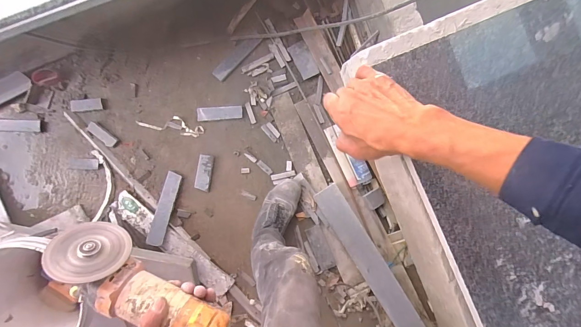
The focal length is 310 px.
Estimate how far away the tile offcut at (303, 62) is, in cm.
117.8
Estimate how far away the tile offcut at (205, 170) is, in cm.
117.7
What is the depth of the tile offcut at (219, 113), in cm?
118.9
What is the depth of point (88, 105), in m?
1.147
